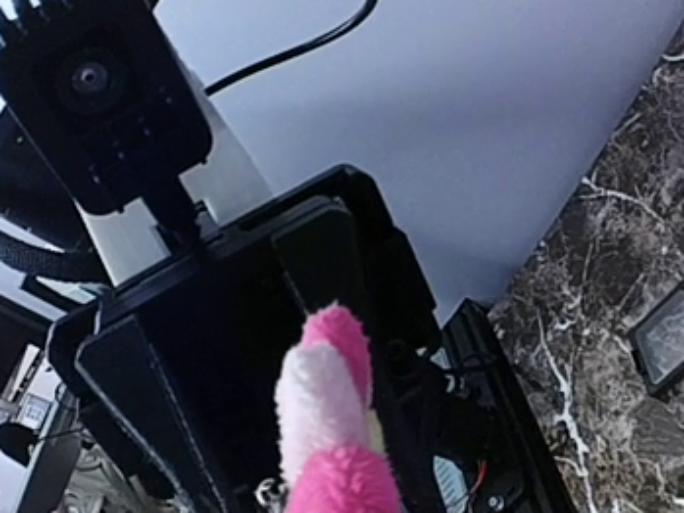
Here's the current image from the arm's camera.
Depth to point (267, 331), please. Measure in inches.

approximately 6.4 inches

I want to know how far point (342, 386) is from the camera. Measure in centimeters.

approximately 8.2 centimeters

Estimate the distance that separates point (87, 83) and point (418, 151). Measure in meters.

approximately 0.608 meters

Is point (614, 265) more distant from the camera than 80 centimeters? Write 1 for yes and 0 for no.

0

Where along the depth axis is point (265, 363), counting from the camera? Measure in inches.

approximately 6.4 inches

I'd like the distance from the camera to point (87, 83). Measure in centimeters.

approximately 13.1 centimeters

